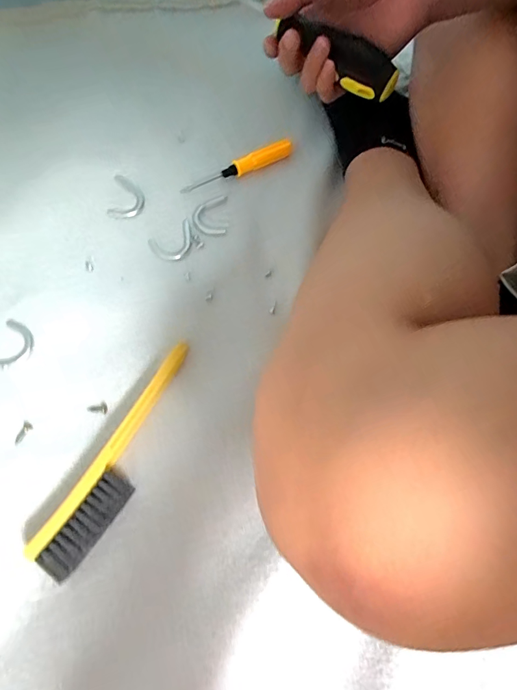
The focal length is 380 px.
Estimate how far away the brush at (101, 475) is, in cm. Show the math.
Edges: (188, 347), (29, 561)
Actual size across the line of sight ≈ 18.8 cm
Size in pixels = √((188 − 29)² + (561 − 347)²) = 267 px
Distance = focal length × actual size ÷ size in pixels = 380 × 18.8 ÷ 267 = 26.8 cm
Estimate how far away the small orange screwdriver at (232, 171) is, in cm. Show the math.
Edges: (181, 192), (293, 144)
Actual size across the line of sight ≈ 12.4 cm
Size in pixels = √((293 − 181)² + (192 − 144)²) = 122 px
Distance = focal length × actual size ÷ size in pixels = 380 × 12.4 ÷ 122 = 38.6 cm
